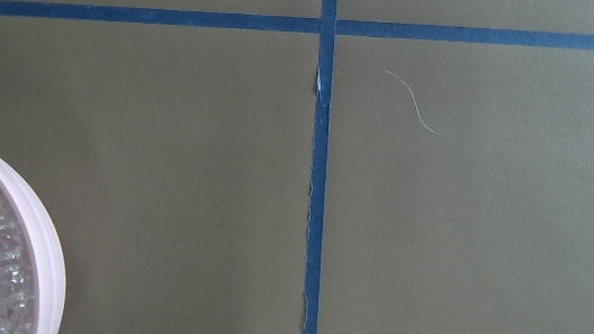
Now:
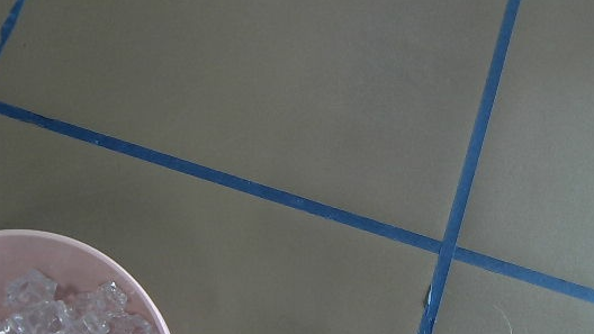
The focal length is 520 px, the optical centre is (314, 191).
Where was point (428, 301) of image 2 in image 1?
[318, 87]
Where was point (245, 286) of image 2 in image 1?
[116, 121]
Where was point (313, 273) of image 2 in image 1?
[187, 89]
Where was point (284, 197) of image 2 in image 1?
[132, 13]
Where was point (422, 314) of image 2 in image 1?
[315, 102]
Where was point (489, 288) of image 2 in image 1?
[382, 56]
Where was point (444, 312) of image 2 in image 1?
[338, 93]
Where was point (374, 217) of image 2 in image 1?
[239, 10]
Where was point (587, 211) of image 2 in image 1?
out of view
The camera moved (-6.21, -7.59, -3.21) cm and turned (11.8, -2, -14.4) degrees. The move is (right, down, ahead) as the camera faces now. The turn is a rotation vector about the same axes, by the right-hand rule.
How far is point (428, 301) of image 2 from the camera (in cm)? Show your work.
In image 1: (318, 87)
Lens distortion: small
Corrected for the turn = (318, 87) rotated by (-11.8, 2, 14.4) degrees = (348, 201)
Shift in y = 201 - 301 = -100 px
Pixels from centre = 201 - 191 = 10 px
Depth = (focal length * move down - pixels from centre * move ahead) / shift = (520 * (-7.59) - 10 * (-3.21)) / (-100) = (-3946.8 - (-32.1)) / (-100) = -3914.7 / (-100) = 39.1 cm
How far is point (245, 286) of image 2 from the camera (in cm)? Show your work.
In image 1: (116, 121)
Lens distortion: small
Corrected for the turn = (116, 121) rotated by (-11.8, 2, 14.4) degrees = (149, 184)
Shift in y = 184 - 286 = -102 px
Pixels from centre = 184 - 191 = -7 px
Depth = (focal length * move down - pixels from centre * move ahead) / shift = (520 * (-7.59) - (-7) * (-3.21)) / (-102) = (-3946.8 - 22.47) / (-102) = -3969.27 / (-102) = 38.9 cm
